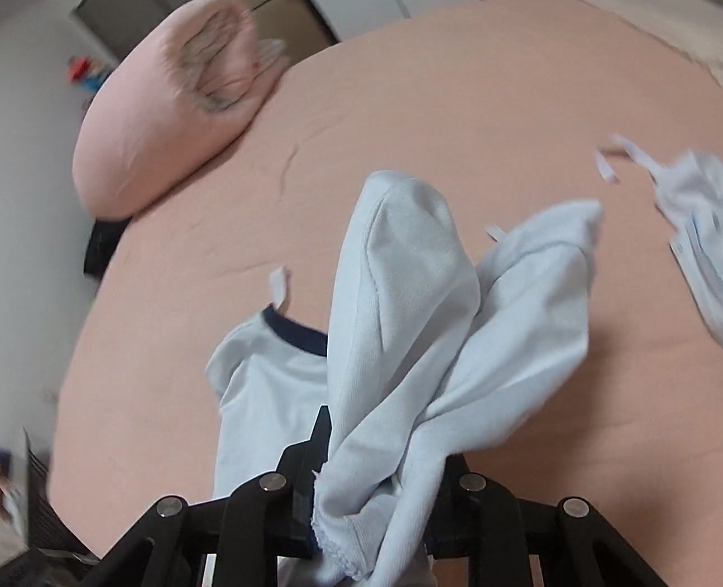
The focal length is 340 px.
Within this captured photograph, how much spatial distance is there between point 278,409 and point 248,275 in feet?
0.732

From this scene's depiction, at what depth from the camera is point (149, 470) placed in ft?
1.009

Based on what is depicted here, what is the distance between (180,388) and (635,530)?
440 millimetres

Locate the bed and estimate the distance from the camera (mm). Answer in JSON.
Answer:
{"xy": [488, 78], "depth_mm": 425}

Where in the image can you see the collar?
[298,332]

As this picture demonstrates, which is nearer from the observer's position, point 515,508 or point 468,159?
point 515,508

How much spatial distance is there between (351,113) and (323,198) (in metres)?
0.225

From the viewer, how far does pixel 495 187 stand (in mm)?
299

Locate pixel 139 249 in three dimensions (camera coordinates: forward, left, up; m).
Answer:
(0.698, 0.529, 0.118)

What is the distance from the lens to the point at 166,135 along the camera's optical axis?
0.621 meters

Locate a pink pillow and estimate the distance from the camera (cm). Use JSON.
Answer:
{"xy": [164, 106], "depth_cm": 56.6}

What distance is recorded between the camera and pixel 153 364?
0.407 m

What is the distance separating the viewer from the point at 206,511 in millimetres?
66

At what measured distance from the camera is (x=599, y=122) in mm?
287

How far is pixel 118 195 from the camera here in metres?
0.738

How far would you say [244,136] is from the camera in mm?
742

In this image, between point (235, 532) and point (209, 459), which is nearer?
point (235, 532)

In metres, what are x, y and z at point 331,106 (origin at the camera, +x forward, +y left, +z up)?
(0.595, 0.060, 0.361)

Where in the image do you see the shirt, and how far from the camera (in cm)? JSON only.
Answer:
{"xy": [404, 302], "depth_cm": 9.8}

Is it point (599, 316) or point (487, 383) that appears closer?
point (487, 383)

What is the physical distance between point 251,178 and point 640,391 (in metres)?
0.602
